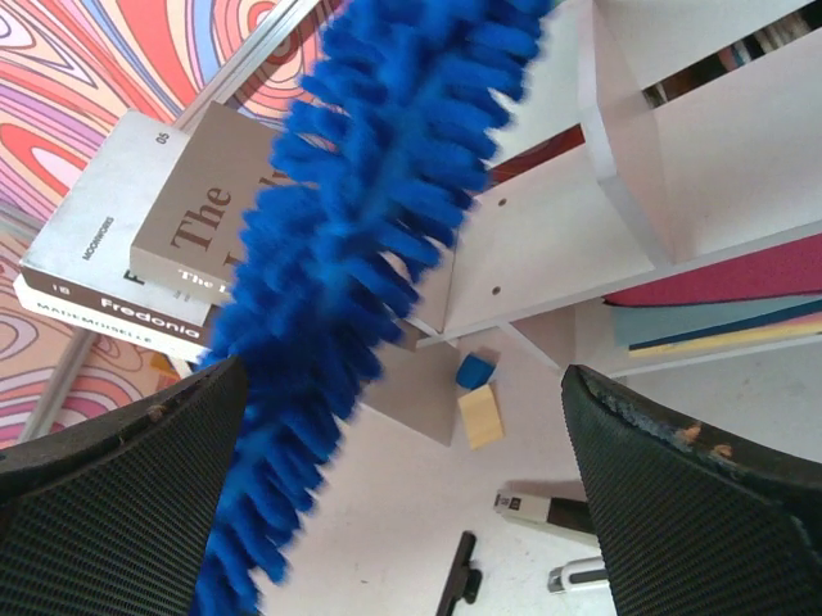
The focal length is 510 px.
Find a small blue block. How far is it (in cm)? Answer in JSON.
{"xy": [475, 371], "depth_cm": 69.7}
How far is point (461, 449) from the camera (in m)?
0.67
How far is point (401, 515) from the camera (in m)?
0.69
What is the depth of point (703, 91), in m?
0.36
